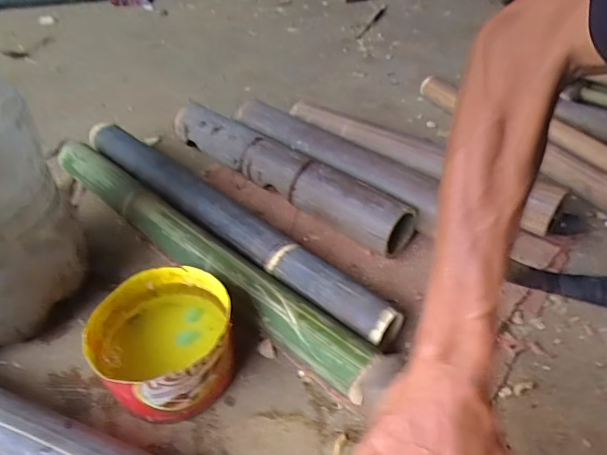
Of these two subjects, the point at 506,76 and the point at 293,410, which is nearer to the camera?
the point at 506,76

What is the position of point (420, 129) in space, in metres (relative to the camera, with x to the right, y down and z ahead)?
(0.243, -0.203, 0.978)

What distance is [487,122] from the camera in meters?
0.302

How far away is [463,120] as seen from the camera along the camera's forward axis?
1.020 ft

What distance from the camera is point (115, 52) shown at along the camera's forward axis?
4.620 feet

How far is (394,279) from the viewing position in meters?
0.671

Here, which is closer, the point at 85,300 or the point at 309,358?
the point at 309,358

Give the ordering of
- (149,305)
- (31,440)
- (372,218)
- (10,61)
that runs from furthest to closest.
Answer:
(10,61)
(372,218)
(149,305)
(31,440)

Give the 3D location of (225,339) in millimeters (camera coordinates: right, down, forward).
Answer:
(-85, 122, 514)

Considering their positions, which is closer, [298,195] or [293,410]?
[293,410]

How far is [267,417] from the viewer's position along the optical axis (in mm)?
538

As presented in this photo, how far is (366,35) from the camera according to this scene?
1.346 meters

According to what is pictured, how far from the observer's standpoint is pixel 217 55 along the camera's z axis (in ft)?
4.301

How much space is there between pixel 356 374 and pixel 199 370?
0.167m

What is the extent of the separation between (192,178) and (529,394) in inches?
22.81

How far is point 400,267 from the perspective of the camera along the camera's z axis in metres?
0.687

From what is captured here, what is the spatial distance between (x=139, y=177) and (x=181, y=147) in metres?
0.173

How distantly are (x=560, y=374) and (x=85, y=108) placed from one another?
3.534ft

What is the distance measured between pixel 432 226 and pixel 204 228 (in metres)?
0.339

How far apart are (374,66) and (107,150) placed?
721mm

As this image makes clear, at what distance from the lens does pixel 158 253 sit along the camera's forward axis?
727 mm

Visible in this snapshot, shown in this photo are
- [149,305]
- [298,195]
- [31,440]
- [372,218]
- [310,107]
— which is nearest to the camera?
[31,440]

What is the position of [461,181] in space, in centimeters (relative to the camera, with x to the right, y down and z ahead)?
(10.5, -3.0, 31.3)
